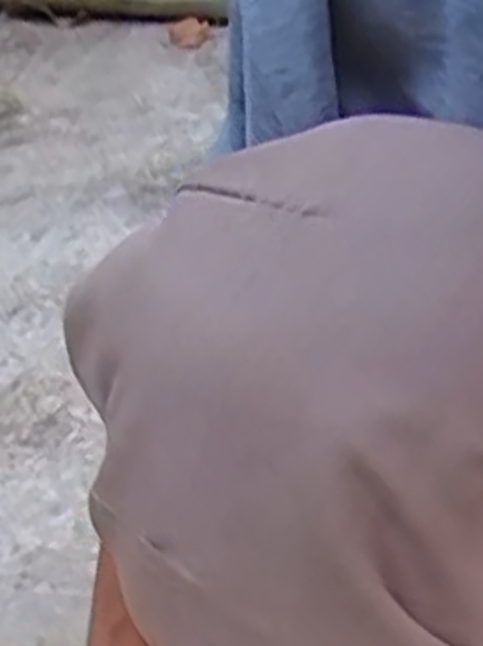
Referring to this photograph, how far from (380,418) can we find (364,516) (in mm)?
16

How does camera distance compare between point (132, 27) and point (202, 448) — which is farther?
point (132, 27)

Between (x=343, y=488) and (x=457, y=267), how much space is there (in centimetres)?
3.9

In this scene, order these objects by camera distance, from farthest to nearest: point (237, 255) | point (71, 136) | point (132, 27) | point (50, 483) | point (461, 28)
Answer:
point (132, 27) → point (71, 136) → point (50, 483) → point (461, 28) → point (237, 255)

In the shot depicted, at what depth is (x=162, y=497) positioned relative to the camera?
17.2 cm

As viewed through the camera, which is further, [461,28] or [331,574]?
[461,28]

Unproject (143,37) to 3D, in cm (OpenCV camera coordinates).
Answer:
(-12.1, -34.5, 128.7)

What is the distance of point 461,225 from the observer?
0.546ft

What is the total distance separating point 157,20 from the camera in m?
1.308

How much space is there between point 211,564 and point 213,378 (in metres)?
0.032

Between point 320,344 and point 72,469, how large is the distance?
608 mm

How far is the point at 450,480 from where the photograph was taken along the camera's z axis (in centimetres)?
15.5

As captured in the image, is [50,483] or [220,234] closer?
[220,234]

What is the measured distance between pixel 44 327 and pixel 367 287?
0.743m

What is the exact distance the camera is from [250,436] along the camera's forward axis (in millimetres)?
160

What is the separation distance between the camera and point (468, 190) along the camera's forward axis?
171mm

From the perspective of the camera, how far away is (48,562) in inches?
26.22

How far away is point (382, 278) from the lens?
163 mm

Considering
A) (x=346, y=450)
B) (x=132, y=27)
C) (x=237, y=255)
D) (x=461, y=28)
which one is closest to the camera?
(x=346, y=450)

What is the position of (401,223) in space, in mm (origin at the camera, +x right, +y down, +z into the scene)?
(26, -16, 169)

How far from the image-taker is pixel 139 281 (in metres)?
0.187

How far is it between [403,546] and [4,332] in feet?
2.463

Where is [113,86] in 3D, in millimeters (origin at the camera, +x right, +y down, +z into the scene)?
(-150, -272, 1216)
